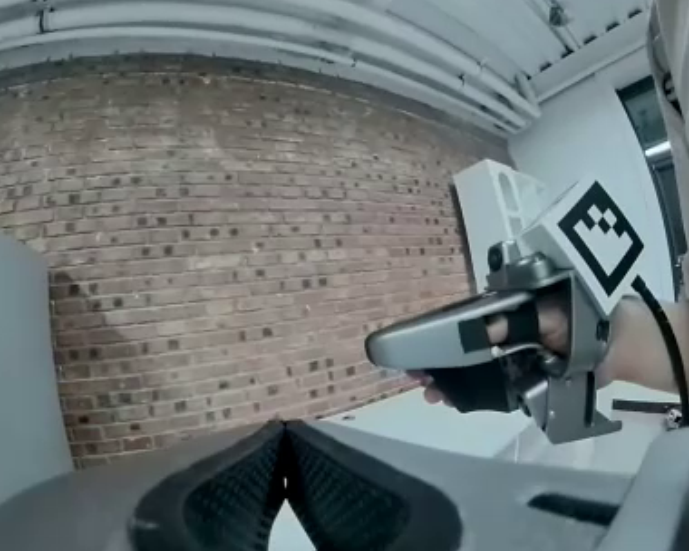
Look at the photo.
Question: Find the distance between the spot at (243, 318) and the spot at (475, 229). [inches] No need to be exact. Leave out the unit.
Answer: 59

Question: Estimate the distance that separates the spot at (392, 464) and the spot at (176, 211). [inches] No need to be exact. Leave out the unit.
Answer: 45

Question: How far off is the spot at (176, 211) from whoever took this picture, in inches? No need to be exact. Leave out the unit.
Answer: 37

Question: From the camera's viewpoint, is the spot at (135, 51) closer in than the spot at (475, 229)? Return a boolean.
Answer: True

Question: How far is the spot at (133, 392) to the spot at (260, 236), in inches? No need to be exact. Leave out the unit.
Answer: 32

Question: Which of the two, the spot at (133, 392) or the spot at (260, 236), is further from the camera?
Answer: spot at (260, 236)

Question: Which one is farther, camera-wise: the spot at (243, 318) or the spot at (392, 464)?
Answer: spot at (243, 318)

